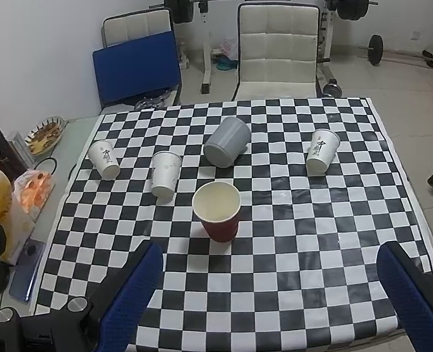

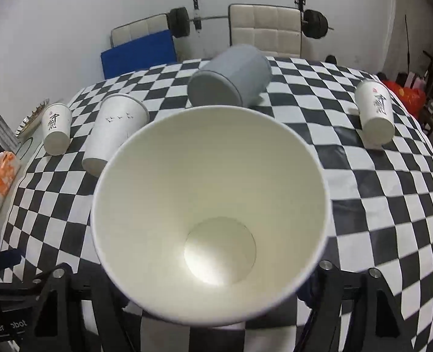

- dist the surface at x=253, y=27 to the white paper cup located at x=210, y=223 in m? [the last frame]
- 1.096 meters
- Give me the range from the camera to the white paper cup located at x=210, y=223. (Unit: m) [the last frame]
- 0.131 meters
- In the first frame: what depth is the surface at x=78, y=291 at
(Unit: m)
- 0.560 meters
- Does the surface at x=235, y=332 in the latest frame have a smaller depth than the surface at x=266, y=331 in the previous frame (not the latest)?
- yes
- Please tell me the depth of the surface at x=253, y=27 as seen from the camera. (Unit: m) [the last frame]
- 0.784 meters
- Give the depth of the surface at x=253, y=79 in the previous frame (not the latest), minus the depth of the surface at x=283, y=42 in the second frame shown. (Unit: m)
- 0.685 meters
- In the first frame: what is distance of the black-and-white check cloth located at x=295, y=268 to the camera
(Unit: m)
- 0.540 meters
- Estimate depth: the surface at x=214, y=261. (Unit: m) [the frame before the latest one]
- 0.576 meters
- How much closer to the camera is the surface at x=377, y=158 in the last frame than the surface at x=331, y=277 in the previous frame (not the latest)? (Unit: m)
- 0.320 meters
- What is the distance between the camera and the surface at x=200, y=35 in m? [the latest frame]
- 1.617 meters
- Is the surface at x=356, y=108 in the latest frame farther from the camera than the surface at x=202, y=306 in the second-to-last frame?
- no
